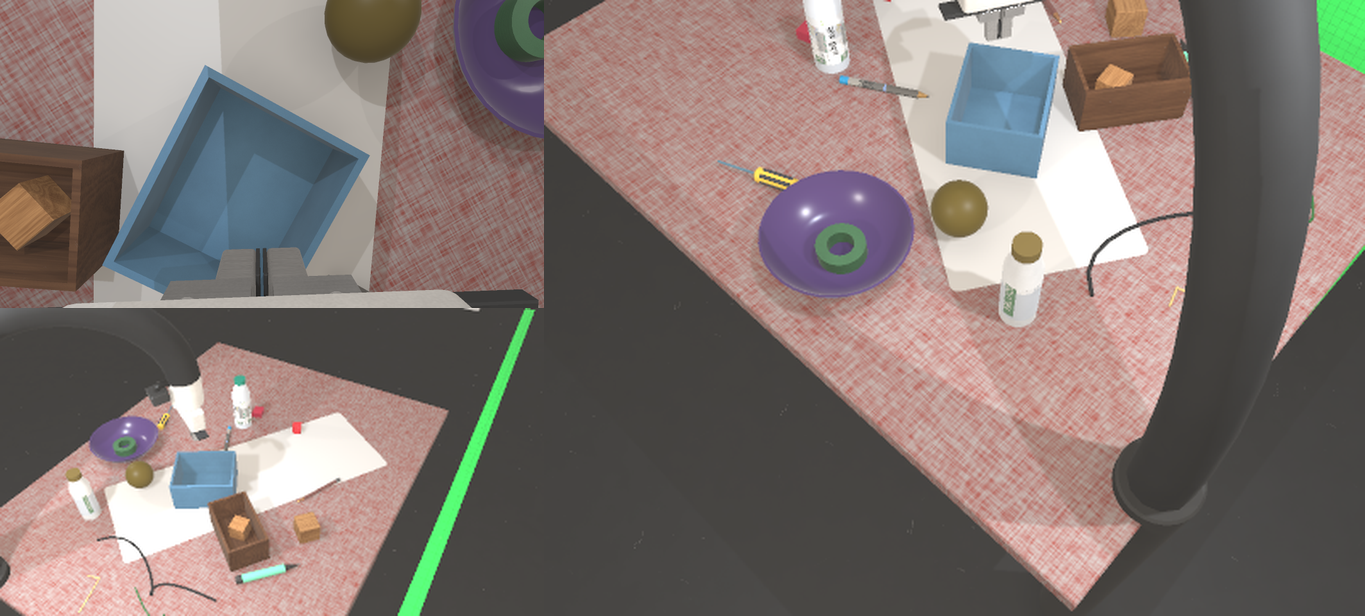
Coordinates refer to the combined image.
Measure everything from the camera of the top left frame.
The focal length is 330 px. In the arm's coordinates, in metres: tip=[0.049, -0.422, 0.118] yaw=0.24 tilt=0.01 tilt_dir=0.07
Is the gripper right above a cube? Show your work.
Cube: at (32, 210)
Spot straight below the gripper: (258, 183)
Error right in the picture ≈ -0.161 m
Error up in the picture ≈ -0.008 m
Picture right, in the arm's axes = (cos(yaw), sin(yaw)) = (cos(0.24), sin(0.24)) = (0.971, 0.238)
Picture up, in the arm's axes = (-sin(yaw), cos(yaw)) = (-0.238, 0.971)
Move = error right · picture right + error up · picture up = -0.161 · (0.971, 0.238) + (-0.008) · (-0.238, 0.971) = (-0.154, -0.046) m
New position = tip + move = (0.049, -0.422) + (-0.154, -0.046) = (-0.105, -0.468) m
Distance to move = √((-0.154)² + (-0.046)²) = 0.161 m
Lined up (within 0.02 m)? 0.161 ≥ 0.02, so no
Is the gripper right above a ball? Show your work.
Ball: at (371, 27)
Spot straight below the gripper: (258, 183)
Error right in the picture ≈ 0.076 m
Error up in the picture ≈ 0.111 m
Picture right, in the arm's axes = (cos(yaw), sin(yaw)) = (cos(0.24), sin(0.24)) = (0.971, 0.238)
Picture up, in the arm's axes = (-sin(yaw), cos(yaw)) = (-0.238, 0.971)
Move = error right · picture right + error up · picture up = 0.076 · (0.971, 0.238) + 0.111 · (-0.238, 0.971) = (0.047, 0.126) m
New position = tip + move = (0.049, -0.422) + (0.047, 0.126) = (0.096, -0.296) m
Distance to move = √(0.047² + 0.126²) = 0.134 m
Lined up (within 0.02 m)? 0.134 ≥ 0.02, so no
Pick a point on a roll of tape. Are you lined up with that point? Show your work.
Roll of tape: at (518, 31)
Spot straight below the gripper: (258, 183)
Error right in the picture ≈ 0.204 m
Error up in the picture ≈ 0.118 m
Picture right, in the arm's axes = (cos(yaw), sin(yaw)) = (cos(0.24), sin(0.24)) = (0.971, 0.238)
Picture up, in the arm's axes = (-sin(yaw), cos(yaw)) = (-0.238, 0.971)
Move = error right · picture right + error up · picture up = 0.204 · (0.971, 0.238) + 0.118 · (-0.238, 0.971) = (0.170, 0.163) m
New position = tip + move = (0.049, -0.422) + (0.170, 0.163) = (0.219, -0.259) m
Distance to move = √(0.170² + 0.163²) = 0.236 m
Lined up (within 0.02 m)? 0.236 ≥ 0.02, so no
